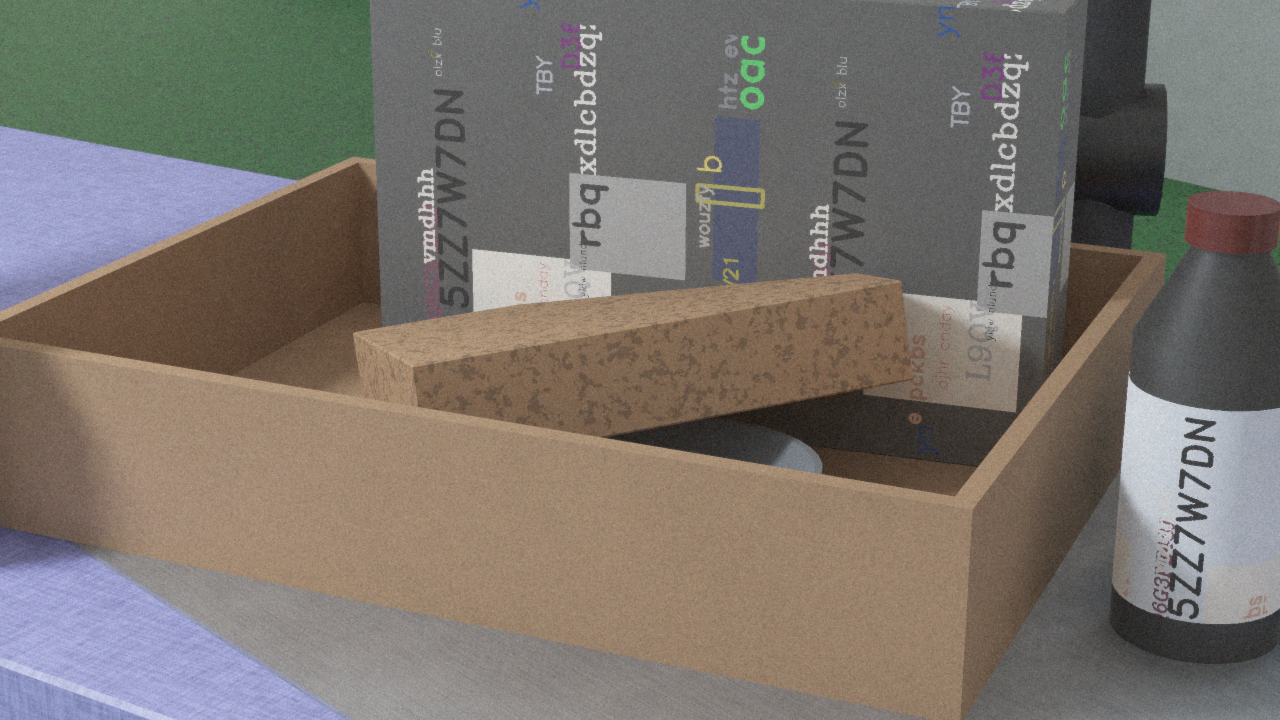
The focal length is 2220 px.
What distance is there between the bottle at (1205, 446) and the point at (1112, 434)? Approx. 16.1 cm
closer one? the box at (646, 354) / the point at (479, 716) The point at (479, 716)
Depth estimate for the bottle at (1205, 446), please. Approx. 72.7 cm
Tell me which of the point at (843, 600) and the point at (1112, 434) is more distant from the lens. The point at (1112, 434)
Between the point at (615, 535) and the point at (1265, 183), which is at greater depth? The point at (1265, 183)
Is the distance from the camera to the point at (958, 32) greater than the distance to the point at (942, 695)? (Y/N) Y
